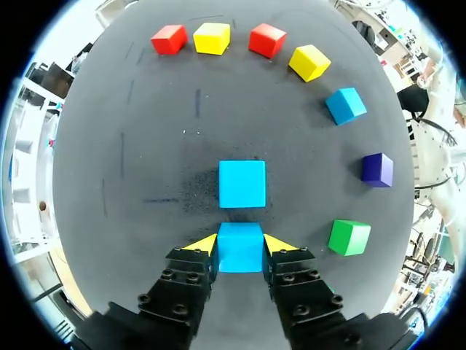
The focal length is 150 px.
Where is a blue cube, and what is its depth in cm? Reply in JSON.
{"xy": [242, 178], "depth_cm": 9.8}
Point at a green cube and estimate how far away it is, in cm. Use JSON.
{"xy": [350, 235], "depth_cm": 10.3}
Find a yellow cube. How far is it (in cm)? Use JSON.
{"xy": [308, 61], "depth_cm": 10.9}
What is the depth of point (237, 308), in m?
0.122
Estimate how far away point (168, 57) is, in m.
0.127
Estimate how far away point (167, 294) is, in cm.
4.8
